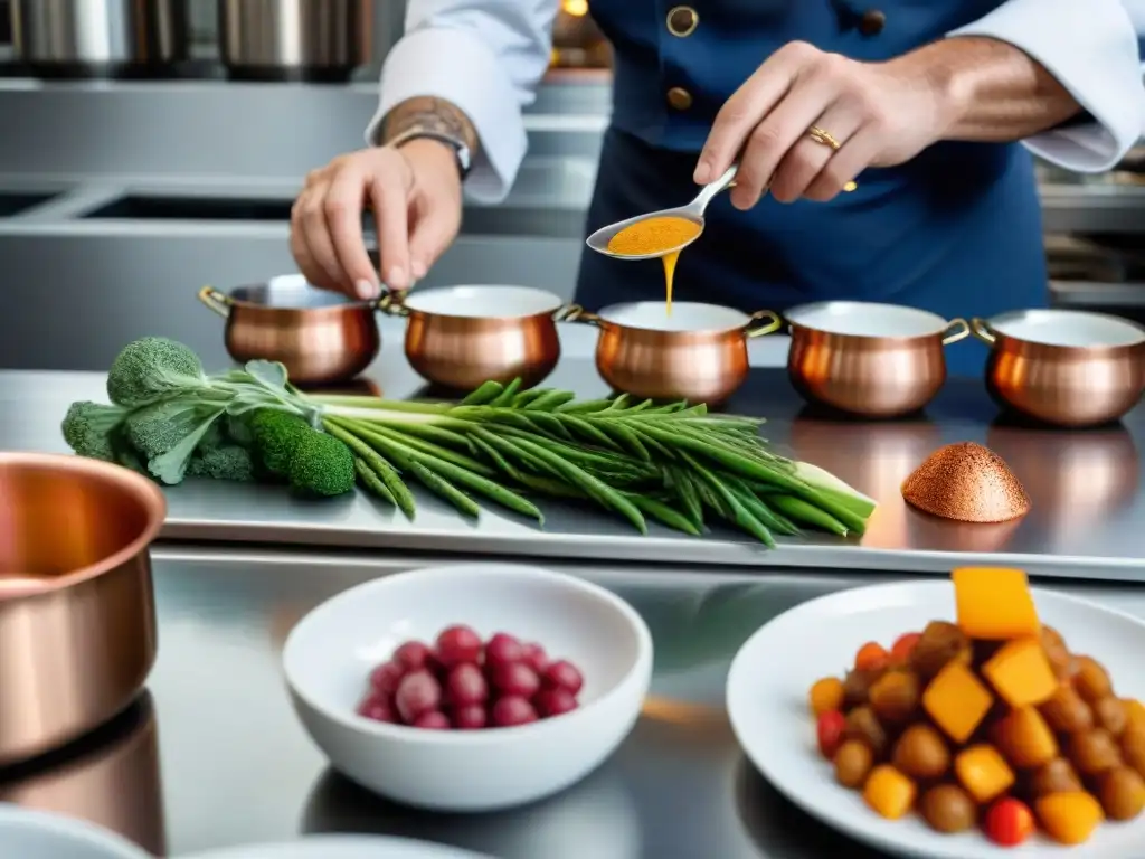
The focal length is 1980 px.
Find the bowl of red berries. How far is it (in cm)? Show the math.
Position in the image: (469, 683)
Edges: (290, 690), (651, 677)
Size in the image = √((651 − 290)² + (690 − 677)²) = 361 px
Physical size ≈ 16.6 cm
Distance = focal length × physical size ÷ size in the image = 1980 × 16.6 ÷ 361 = 91.0 cm
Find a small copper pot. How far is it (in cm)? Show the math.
Position in the image: (675, 347)
Edges: (566, 318), (776, 329)
Size in the image = √((776 − 566)² + (329 − 318)²) = 210 px
Physical size ≈ 14.2 cm
Distance = focal length × physical size ÷ size in the image = 1980 × 14.2 ÷ 210 = 133.9 cm
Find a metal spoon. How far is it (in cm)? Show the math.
Position in the image: (675, 211)
Edges: (597, 252), (738, 170)
Size in the image = √((738 − 597)² + (252 − 170)²) = 163 px
Physical size ≈ 10.9 cm
Distance = focal length × physical size ÷ size in the image = 1980 × 10.9 ÷ 163 = 132.4 cm
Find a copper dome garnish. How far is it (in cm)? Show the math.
Position in the image: (966, 485)
Edges: (907, 478), (1029, 496)
Size in the image = √((1029 − 907)² + (496 − 478)²) = 123 px
Physical size ≈ 7.3 cm
Distance = focal length × physical size ÷ size in the image = 1980 × 7.3 ÷ 123 = 117.5 cm
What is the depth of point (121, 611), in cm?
92.6
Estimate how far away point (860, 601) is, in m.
1.03
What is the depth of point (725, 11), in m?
1.54
